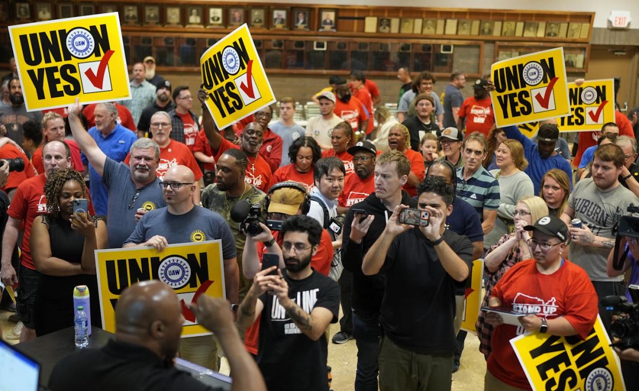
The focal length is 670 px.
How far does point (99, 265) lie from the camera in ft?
14.3

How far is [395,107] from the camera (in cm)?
1574

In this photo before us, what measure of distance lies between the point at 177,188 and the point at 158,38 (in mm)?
12260

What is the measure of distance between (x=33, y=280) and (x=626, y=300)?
13.5 ft

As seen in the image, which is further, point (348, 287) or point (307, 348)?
point (348, 287)

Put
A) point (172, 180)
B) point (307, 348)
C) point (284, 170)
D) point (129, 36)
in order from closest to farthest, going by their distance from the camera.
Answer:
point (307, 348) → point (172, 180) → point (284, 170) → point (129, 36)

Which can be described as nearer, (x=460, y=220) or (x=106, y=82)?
(x=460, y=220)

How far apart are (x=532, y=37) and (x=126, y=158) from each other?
12975 millimetres

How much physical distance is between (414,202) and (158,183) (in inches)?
78.0

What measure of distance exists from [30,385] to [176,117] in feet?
22.7

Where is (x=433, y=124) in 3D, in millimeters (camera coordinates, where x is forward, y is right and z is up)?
(9094, 1557, 966)

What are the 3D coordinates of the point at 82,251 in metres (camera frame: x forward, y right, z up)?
(4.55, -1.62, -0.39)

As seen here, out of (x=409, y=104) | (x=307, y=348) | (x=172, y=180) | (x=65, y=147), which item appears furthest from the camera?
(x=409, y=104)

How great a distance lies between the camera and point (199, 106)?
16109 millimetres

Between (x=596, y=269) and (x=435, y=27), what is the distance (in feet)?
40.1

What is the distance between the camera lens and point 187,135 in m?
9.12

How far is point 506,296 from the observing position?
12.7 ft

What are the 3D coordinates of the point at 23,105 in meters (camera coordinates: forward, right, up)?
(8.98, -3.99, 1.22)

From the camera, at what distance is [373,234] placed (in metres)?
4.43

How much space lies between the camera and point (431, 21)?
16344mm

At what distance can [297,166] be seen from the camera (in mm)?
6391

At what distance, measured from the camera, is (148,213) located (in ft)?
15.2

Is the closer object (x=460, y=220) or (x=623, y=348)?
(x=623, y=348)
